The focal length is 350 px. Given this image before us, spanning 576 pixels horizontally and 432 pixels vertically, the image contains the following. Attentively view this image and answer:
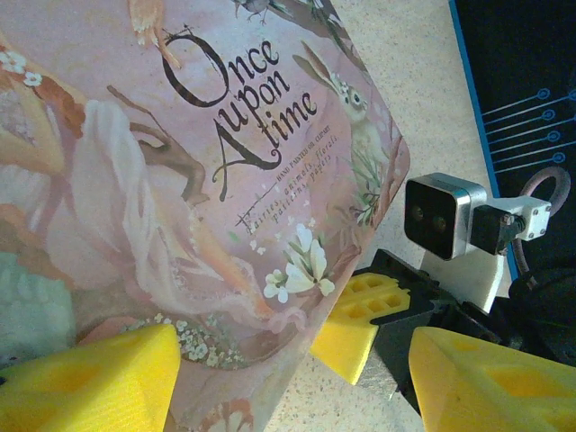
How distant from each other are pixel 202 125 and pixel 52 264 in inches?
2.43

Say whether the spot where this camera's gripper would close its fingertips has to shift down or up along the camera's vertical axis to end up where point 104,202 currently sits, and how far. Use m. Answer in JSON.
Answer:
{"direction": "up", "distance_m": 0.038}

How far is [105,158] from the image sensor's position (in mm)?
97

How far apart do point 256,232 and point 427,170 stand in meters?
0.36

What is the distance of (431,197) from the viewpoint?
199mm

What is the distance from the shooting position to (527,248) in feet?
2.04

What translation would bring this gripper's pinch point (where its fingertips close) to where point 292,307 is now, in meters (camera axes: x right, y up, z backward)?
(0.001, -0.001, -0.043)

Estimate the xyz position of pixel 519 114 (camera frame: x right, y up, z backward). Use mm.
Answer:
(410, 178, -613)

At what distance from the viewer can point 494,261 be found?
0.19 m

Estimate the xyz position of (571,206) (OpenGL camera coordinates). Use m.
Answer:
(0.469, 0.015, -0.574)

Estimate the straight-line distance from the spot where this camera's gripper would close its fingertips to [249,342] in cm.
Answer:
3.3

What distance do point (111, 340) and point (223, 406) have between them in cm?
4.9

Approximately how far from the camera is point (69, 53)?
95mm

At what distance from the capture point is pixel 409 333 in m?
0.18

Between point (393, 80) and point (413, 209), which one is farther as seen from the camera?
point (393, 80)

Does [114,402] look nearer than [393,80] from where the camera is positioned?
Yes

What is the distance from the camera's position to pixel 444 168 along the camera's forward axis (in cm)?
47.4

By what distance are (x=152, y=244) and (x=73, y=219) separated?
0.02m

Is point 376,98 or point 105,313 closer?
point 105,313

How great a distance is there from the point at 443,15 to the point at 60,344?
2.282 ft

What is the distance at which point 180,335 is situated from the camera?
10.5 centimetres

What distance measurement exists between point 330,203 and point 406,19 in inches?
17.20

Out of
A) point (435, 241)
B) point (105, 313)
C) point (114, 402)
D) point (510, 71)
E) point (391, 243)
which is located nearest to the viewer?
point (114, 402)

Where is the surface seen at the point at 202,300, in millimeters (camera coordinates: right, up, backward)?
(-27, -27, -111)

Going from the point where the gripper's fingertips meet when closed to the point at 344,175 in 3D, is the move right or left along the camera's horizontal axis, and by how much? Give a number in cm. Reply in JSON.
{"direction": "right", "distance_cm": 2.6}

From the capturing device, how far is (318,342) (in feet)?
0.59

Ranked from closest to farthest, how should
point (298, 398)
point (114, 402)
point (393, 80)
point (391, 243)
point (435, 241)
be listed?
point (114, 402) < point (435, 241) < point (298, 398) < point (391, 243) < point (393, 80)
